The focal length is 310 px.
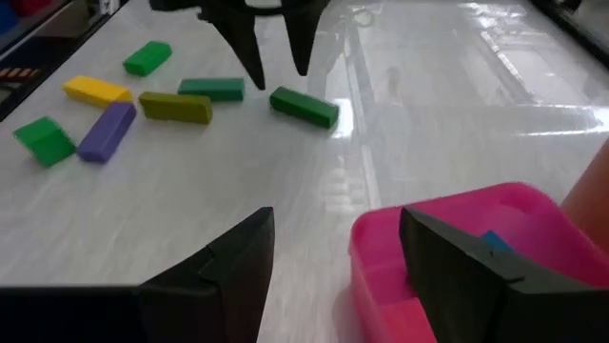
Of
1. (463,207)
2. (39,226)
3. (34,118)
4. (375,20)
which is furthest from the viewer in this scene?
(375,20)

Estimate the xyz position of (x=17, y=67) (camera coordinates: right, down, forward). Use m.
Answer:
(-1.866, -0.693, 2.039)

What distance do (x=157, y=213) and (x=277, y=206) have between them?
0.10m

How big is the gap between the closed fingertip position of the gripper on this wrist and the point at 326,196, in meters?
0.17

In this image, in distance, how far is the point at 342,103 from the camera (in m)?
0.36

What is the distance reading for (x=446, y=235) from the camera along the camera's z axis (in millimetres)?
82

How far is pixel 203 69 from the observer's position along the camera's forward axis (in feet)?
1.34

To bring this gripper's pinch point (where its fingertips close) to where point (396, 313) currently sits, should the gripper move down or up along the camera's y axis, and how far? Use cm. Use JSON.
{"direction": "down", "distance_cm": 6.1}

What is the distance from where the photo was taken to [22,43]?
7.342ft

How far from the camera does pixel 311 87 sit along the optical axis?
0.38 m

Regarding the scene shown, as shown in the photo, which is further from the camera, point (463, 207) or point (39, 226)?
point (39, 226)

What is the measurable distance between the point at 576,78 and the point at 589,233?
288mm

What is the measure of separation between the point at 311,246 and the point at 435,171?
13.7cm

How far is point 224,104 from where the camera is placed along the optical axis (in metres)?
0.36

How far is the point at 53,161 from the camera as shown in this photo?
0.30m

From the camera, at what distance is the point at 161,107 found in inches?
12.94

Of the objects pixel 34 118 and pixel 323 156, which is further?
pixel 34 118

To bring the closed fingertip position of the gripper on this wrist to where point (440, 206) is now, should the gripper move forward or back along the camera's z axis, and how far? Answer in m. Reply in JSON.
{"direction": "forward", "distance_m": 0.074}

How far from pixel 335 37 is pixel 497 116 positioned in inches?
9.60

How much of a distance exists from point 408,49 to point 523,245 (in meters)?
0.32

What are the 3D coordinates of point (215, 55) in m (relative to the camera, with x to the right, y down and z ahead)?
(-0.122, -0.160, 0.429)

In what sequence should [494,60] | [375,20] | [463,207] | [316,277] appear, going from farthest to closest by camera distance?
[375,20] → [494,60] → [316,277] → [463,207]

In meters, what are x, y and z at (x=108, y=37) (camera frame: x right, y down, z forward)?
(-0.294, -0.203, 0.468)

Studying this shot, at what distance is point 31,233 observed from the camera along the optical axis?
0.825 feet

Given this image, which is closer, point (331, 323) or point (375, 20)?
point (331, 323)

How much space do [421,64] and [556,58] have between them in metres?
0.18

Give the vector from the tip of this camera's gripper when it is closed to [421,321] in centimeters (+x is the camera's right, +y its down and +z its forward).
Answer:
(5.4, 6.4, 6.7)
